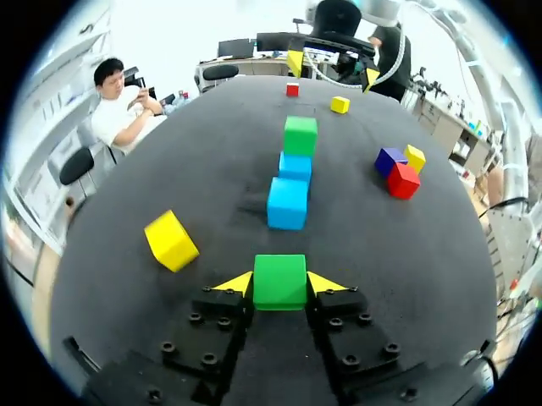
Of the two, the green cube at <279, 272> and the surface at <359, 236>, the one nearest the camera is the green cube at <279, 272>.
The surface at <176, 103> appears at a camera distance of 1551 mm.
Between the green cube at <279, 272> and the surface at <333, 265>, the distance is 59 mm.
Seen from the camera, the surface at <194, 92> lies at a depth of 1788 mm.
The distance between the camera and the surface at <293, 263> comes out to 101 mm.
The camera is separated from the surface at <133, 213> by 160 mm.
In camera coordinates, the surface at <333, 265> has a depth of 135 mm.
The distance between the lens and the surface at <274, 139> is 248 mm.
